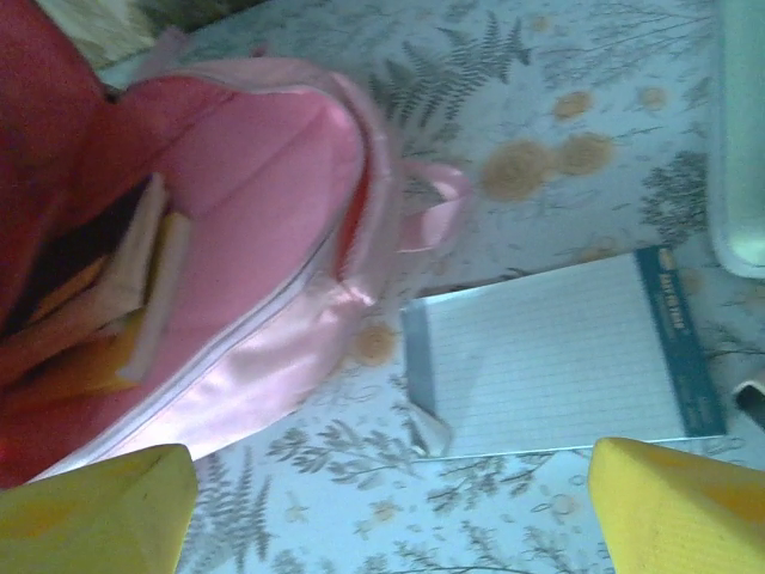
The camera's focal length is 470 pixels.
(1) Should a planner that only sees the right half of the picture be able to grasp the bag near (206, 126)?
Solution: No.
(2) To put the teal binding strip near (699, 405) dead centre, is aiming the camera a bit more to the right the correct fix?
Solution: Yes.
